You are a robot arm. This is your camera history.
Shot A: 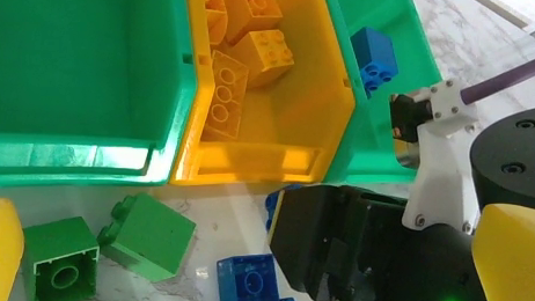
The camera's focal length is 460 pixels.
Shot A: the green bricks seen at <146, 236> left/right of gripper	left
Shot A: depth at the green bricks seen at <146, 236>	243 millimeters
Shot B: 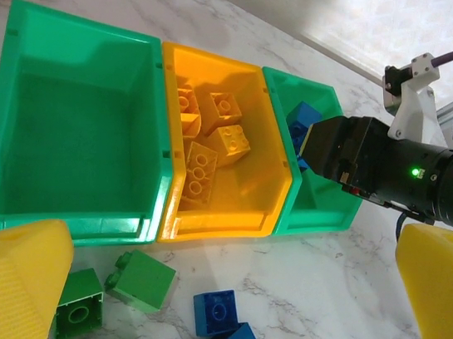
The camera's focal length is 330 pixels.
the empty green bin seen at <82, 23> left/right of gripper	left
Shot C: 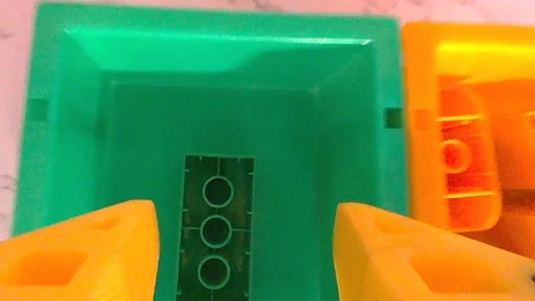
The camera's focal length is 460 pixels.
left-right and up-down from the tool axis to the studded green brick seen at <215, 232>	13 millimeters left, then 72 millimeters down
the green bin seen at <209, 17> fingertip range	74 millimeters
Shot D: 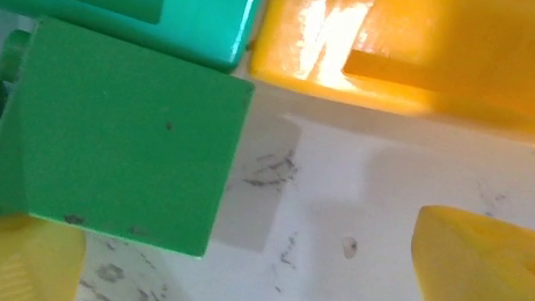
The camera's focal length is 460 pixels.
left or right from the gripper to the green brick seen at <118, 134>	left
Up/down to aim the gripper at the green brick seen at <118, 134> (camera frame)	up
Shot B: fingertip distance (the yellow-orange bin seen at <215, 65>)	269 millimeters
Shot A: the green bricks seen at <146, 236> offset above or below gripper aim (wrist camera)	118 millimeters down
